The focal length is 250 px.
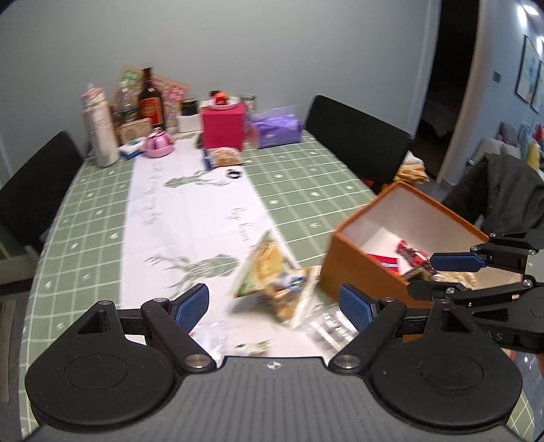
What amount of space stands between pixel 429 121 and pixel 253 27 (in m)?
3.056

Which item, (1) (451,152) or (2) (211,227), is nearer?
(2) (211,227)

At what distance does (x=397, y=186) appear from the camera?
0.412 m

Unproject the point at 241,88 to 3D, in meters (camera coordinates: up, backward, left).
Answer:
(0.518, -0.843, 0.118)

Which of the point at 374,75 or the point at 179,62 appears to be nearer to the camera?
the point at 179,62

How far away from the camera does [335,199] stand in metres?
0.548

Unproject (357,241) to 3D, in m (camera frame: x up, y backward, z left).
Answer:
(-0.024, -0.399, -0.139)

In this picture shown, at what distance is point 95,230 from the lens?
43.7cm

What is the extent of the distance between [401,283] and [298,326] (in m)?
0.150

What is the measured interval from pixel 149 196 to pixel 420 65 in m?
1.415

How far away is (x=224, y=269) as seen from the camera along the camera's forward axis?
392 mm

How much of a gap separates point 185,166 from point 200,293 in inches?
22.62

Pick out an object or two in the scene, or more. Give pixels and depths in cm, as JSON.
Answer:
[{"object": "green checked tablecloth", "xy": [85, 217], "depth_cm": 46.2}, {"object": "pink dish", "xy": [157, 145], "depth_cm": 63.6}, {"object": "red box", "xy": [223, 125], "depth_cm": 63.8}, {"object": "purple tissue pack", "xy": [277, 127], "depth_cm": 68.8}, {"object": "orange box", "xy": [353, 268], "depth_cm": 29.8}]

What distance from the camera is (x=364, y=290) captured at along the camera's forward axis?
30.0 centimetres

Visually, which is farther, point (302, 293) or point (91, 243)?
point (91, 243)

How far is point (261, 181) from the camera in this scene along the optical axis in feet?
1.915

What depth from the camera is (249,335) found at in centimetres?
31.3

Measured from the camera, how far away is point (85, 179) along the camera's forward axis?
580 millimetres
